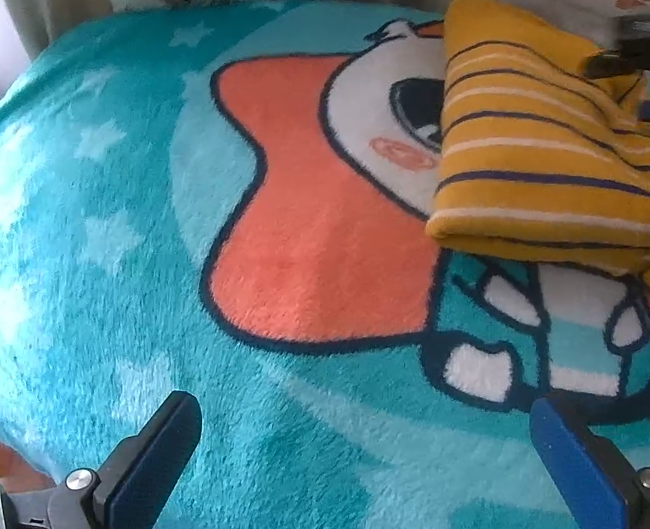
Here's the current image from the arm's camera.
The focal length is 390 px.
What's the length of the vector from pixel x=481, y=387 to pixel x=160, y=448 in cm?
16.4 cm
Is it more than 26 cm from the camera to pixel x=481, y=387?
nope
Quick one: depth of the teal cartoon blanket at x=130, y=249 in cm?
24.2 cm
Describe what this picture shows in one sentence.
A folded yellow striped cloth lies on a teal blanket with pale stars and an orange-haired cartoon character, with dark gripper fingers at the bottom edge.
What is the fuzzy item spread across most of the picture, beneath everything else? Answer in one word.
Blanket
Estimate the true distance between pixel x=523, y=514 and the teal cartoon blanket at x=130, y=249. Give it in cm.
28.8 cm
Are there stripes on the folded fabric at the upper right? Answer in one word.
Yes
